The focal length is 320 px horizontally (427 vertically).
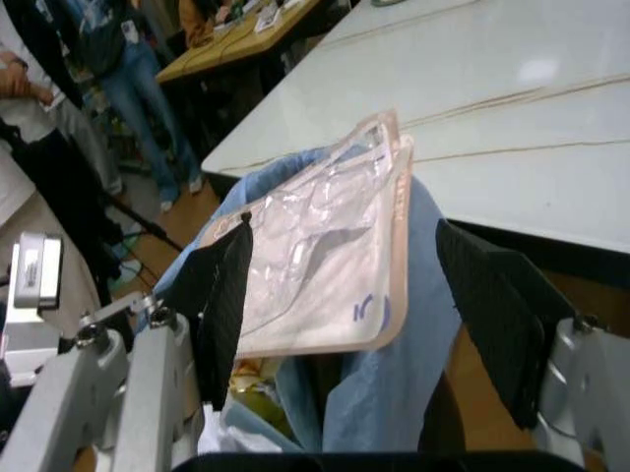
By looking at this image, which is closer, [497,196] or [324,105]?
[497,196]

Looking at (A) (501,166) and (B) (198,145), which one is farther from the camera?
(B) (198,145)

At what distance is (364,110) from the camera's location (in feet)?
1.714

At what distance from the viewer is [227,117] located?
254.3 centimetres

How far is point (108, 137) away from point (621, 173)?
350.6 cm

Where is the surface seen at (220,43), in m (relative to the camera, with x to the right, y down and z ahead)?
(-0.451, -0.736, 1.609)

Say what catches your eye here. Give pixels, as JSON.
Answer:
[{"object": "pack", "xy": [325, 247]}]

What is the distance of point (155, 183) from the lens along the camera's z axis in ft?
9.244

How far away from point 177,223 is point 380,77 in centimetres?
202.0

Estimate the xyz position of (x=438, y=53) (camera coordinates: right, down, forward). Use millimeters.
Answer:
(218, -233, 535)

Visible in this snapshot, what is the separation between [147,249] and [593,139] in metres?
2.342

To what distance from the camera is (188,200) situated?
2.442 m

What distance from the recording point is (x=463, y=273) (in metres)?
0.117

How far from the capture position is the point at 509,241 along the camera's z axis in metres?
0.293

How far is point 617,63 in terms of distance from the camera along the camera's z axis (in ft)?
1.137

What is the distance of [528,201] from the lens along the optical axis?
0.956 feet

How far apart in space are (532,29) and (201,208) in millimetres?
2125
